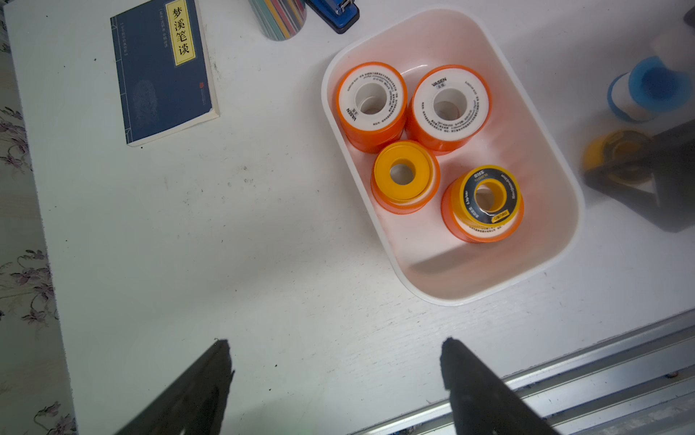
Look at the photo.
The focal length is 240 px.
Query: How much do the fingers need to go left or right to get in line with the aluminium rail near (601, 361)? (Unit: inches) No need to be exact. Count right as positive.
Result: +10
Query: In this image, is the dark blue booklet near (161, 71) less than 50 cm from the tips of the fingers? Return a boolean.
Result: true
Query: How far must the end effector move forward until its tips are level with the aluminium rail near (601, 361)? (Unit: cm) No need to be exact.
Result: 9
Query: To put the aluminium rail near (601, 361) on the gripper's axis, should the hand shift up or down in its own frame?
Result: down
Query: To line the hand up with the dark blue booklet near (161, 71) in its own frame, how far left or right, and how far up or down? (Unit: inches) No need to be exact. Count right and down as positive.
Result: (-10, -4)
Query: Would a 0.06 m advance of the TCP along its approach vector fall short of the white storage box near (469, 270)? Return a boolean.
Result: true
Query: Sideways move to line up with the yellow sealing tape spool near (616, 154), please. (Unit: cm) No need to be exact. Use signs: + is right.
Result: +27
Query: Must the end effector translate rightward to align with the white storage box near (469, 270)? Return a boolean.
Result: true
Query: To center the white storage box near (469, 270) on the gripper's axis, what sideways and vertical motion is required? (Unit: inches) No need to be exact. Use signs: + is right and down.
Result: (+5, +3)
